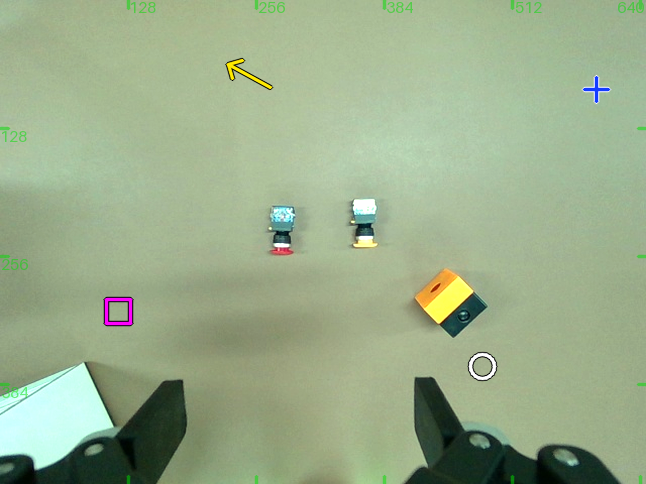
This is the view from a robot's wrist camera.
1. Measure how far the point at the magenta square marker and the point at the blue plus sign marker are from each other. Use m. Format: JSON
{"result_m": 0.867}
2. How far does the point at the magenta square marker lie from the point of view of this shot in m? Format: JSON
{"result_m": 0.673}
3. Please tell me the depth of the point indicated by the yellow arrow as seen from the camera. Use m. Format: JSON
{"result_m": 0.621}
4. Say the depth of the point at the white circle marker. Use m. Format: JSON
{"result_m": 0.670}
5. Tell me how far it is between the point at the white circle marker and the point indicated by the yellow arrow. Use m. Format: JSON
{"result_m": 0.659}
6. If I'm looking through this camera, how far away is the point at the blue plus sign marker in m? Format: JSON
{"result_m": 0.611}
